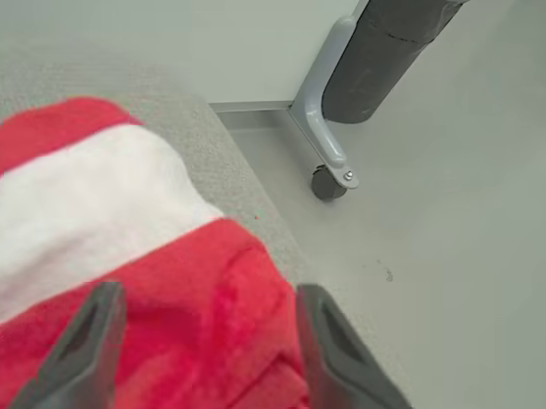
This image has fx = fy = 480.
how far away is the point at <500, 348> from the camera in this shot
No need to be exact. The camera is 844 millimeters from the point at <500, 348>.
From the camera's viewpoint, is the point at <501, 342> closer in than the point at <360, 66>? Yes
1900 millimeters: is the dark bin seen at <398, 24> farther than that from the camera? No
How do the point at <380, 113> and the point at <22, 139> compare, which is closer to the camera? That's the point at <22, 139>.
